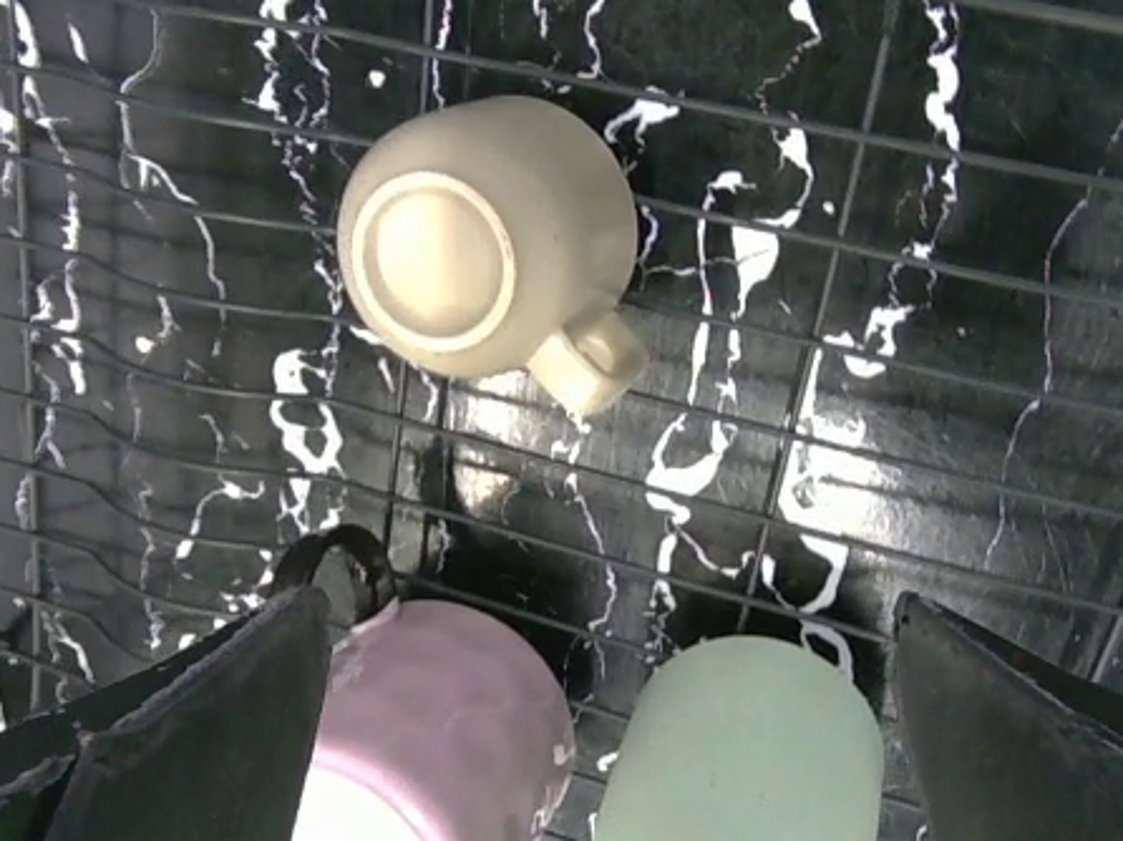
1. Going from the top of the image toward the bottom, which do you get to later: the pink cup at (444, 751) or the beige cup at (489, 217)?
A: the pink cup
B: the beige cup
A: the pink cup
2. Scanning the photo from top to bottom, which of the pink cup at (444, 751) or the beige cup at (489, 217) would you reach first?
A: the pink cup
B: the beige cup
B: the beige cup
